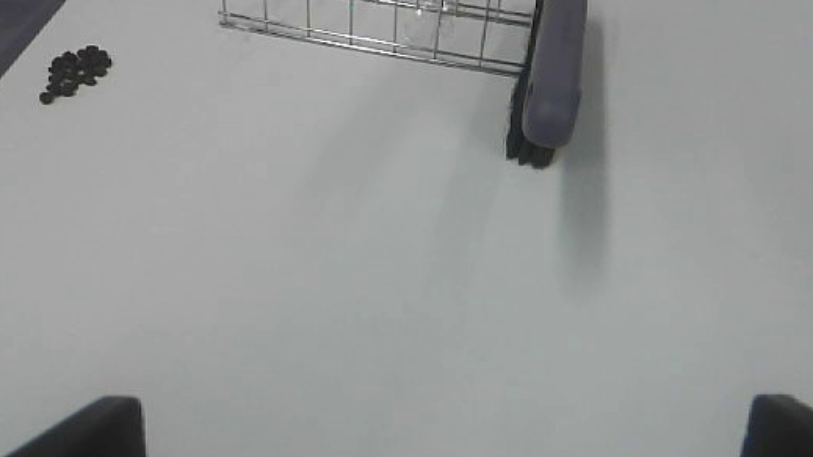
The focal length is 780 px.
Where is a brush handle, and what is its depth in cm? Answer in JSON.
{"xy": [556, 66], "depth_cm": 40.8}
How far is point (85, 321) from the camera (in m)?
0.438
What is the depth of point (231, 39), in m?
0.647
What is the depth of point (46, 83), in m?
0.584
